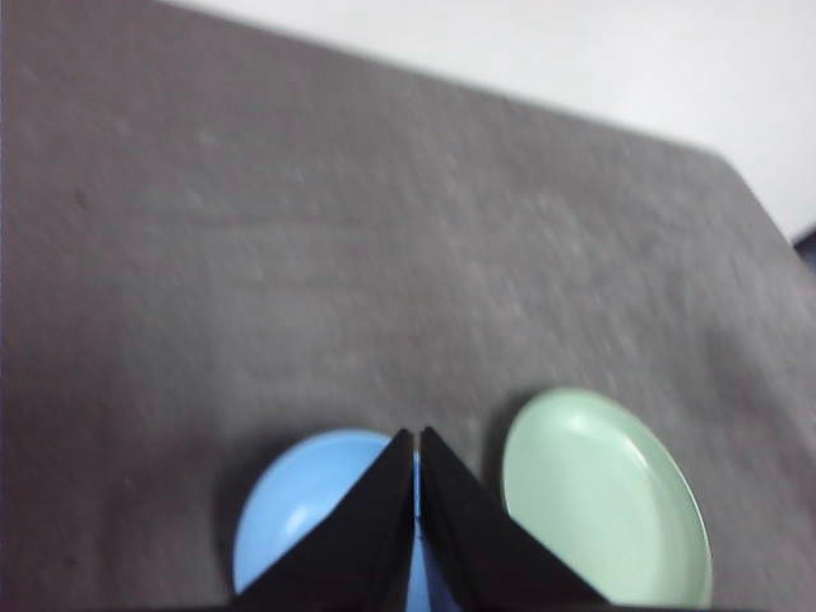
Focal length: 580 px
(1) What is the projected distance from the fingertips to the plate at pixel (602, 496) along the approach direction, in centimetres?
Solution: roughly 29.1 centimetres
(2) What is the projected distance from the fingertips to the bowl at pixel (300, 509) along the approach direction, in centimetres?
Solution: roughly 18.1 centimetres
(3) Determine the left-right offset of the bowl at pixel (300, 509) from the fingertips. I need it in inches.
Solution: 2.8 inches to the left
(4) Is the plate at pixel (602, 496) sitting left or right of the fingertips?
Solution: right
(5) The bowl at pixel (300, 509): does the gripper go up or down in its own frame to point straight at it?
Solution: down
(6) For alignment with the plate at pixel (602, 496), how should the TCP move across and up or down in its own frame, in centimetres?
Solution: 15.2 centimetres to the right, then 24.5 centimetres down
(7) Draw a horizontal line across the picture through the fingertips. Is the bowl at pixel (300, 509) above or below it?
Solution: below
